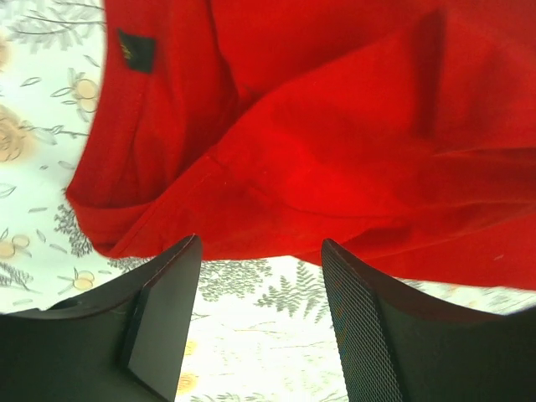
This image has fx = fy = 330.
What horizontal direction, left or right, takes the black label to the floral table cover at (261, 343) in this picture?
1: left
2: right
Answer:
2
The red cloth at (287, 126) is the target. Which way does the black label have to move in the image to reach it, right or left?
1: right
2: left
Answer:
1
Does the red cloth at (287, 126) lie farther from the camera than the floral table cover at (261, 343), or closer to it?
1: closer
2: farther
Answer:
1
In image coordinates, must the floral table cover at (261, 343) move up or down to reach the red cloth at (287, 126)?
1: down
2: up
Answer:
2
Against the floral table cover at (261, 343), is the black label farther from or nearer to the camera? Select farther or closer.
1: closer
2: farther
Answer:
1
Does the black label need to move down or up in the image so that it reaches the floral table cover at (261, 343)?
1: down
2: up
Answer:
1
